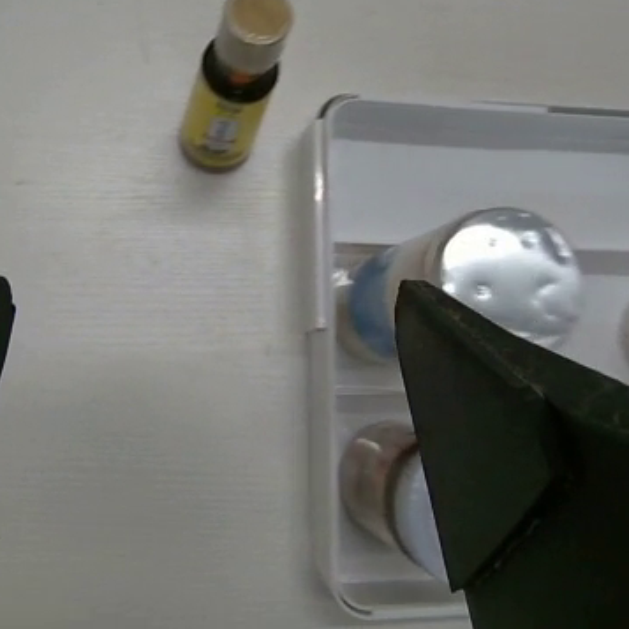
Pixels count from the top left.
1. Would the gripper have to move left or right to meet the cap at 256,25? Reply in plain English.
Right, I think.
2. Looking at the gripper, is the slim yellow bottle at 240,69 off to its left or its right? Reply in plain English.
From what I can see, right.
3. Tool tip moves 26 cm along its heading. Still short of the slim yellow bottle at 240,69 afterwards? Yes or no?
no
